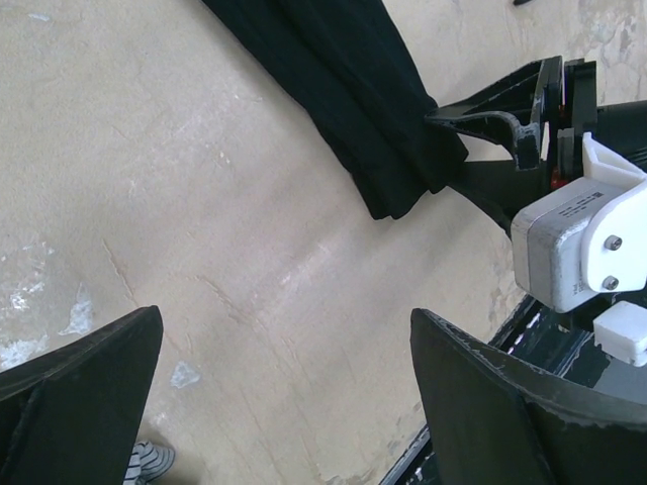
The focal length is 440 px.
What's the camera depth reading for the surface at (331, 52) (m)?

0.268

What's the camera depth reading for the surface at (224, 299) (m)?

0.275

What's the camera depth reading for the surface at (362, 236) (m)?

0.317

What's the camera depth reading for the surface at (314, 352) (m)?

0.306

What's the camera depth reading for the surface at (462, 120) (m)?

0.271

What's the camera depth reading for the surface at (19, 69) (m)?

0.219

Compute the depth of the surface at (280, 239) in camera coordinates. Answer in m.

0.289

